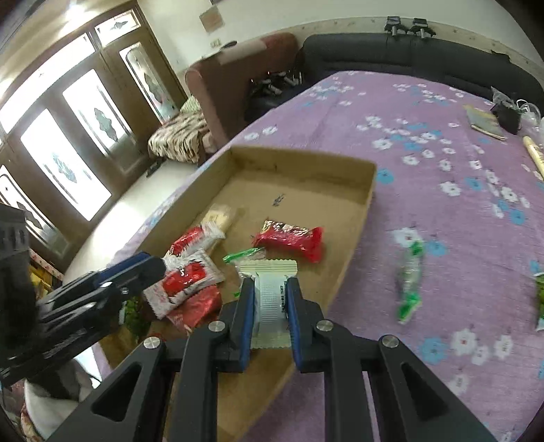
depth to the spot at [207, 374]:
5.1 centimeters.
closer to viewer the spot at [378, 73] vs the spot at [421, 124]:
The spot at [421, 124].
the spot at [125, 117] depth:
207.2 centimeters.
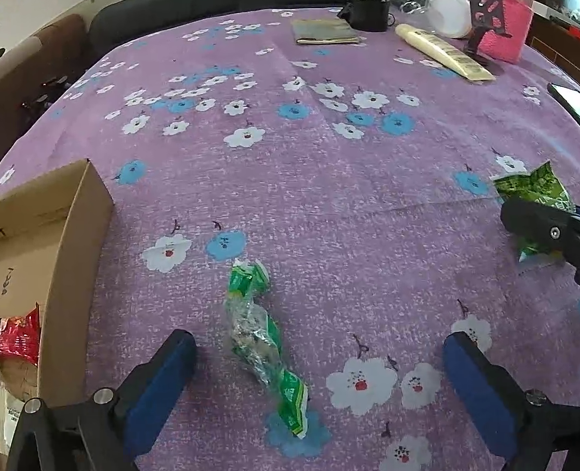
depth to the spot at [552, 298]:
10.6 centimeters.
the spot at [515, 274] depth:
11.7 centimeters.
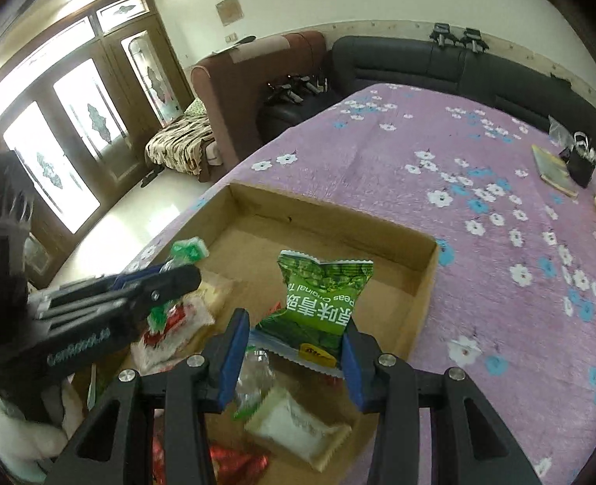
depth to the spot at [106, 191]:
203.6 centimeters.
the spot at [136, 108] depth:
197.0 centimeters.
